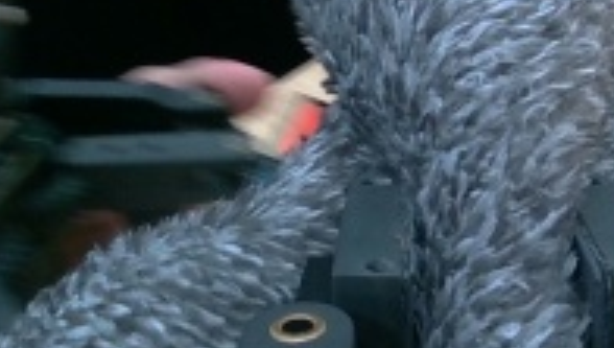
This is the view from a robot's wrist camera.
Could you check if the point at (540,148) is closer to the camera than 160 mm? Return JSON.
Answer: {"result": true}
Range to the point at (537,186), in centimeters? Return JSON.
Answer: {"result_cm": 8.4}
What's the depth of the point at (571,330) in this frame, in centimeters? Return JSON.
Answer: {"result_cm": 7.6}
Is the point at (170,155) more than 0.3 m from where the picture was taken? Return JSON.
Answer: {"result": false}
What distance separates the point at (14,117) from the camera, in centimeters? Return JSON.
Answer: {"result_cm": 19.3}
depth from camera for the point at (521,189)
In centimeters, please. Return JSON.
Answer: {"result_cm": 8.4}
